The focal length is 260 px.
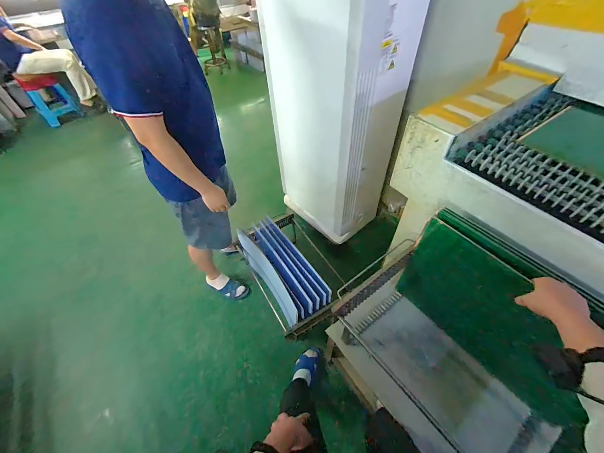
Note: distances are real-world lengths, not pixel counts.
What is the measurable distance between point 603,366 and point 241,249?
140.8 centimetres

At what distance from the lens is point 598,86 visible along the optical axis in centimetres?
83.3

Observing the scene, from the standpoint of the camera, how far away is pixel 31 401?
1.145m

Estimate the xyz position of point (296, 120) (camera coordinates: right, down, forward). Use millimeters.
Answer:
(-28, -549, 1346)

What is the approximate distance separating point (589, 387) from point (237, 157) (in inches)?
81.69

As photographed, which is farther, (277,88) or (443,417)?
(277,88)

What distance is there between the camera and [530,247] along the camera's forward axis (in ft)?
2.074

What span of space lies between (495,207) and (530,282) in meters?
0.193

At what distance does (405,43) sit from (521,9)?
362 millimetres

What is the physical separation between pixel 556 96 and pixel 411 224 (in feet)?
2.231

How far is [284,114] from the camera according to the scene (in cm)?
135.5

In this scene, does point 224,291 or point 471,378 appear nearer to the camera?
point 471,378

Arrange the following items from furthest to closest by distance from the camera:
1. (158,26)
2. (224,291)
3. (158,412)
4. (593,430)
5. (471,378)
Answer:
(224,291) > (158,412) > (471,378) > (158,26) > (593,430)

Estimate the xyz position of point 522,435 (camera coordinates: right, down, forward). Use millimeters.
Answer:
(612, 581, 724)

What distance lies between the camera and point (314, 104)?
121.9 centimetres

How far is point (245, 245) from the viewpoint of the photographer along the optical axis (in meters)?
1.516

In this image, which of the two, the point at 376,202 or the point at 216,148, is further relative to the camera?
the point at 376,202

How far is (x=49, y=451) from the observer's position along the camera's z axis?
1.015m

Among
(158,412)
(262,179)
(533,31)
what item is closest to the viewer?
(533,31)

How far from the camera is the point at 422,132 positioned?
726mm

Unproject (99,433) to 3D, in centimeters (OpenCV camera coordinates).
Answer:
(-83.8, 85.5, 107.5)

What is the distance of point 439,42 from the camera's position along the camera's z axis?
1.198 m

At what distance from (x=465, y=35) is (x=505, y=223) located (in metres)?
0.978
